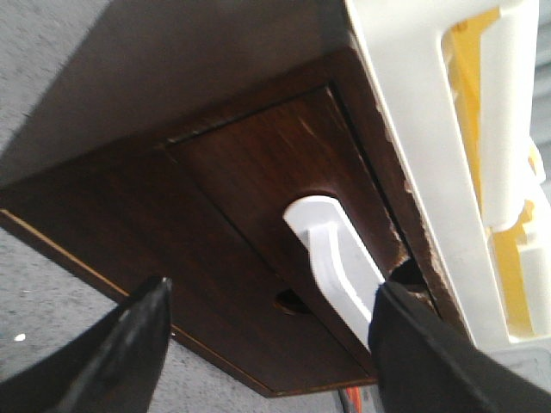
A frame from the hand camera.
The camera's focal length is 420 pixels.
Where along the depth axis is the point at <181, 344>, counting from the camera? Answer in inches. about 13.3 inches
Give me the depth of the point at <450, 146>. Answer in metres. about 0.195 metres
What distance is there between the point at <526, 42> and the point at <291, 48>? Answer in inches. about 3.6 inches
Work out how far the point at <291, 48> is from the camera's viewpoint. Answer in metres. about 0.169 metres
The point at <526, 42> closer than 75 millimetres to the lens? no
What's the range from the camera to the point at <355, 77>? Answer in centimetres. about 16.2 centimetres
